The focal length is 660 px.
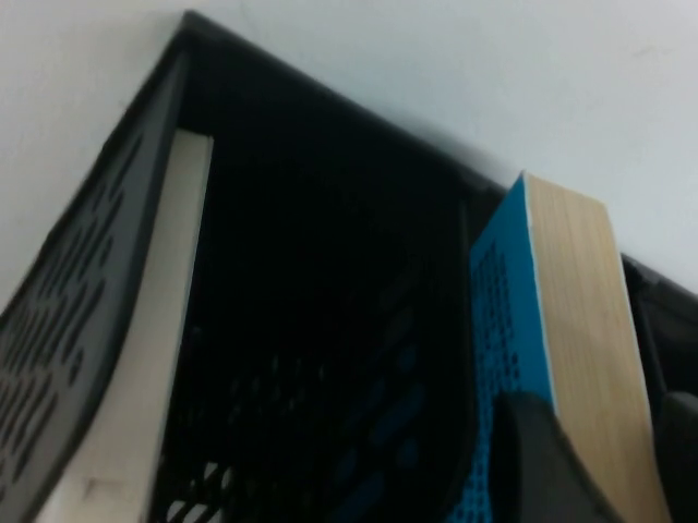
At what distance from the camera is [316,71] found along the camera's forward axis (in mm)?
149

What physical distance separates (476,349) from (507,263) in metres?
0.02

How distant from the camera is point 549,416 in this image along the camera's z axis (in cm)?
9.9

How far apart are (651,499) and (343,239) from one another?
0.11 meters

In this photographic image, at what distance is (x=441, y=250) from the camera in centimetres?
16.7

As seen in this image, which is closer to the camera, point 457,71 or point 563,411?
point 563,411

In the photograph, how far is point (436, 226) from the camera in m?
0.17

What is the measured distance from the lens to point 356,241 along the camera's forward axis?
0.20m

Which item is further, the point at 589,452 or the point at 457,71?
the point at 457,71

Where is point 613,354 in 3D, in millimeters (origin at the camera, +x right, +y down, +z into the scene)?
(49, 15, 121)

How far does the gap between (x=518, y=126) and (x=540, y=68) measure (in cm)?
1.7

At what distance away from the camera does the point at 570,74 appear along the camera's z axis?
0.509ft

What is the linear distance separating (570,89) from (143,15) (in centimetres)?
9.8

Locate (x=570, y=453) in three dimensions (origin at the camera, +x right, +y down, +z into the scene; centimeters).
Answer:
(3.0, 2.4, 8.7)

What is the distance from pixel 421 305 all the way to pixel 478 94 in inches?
2.07

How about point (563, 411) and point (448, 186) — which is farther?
point (448, 186)

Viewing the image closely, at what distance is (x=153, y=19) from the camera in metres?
0.14

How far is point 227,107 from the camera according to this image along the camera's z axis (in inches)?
5.92

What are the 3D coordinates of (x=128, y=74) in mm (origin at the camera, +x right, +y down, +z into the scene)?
(-48, -44, 148)

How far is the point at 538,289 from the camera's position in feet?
0.41

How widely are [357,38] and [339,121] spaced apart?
0.02 meters
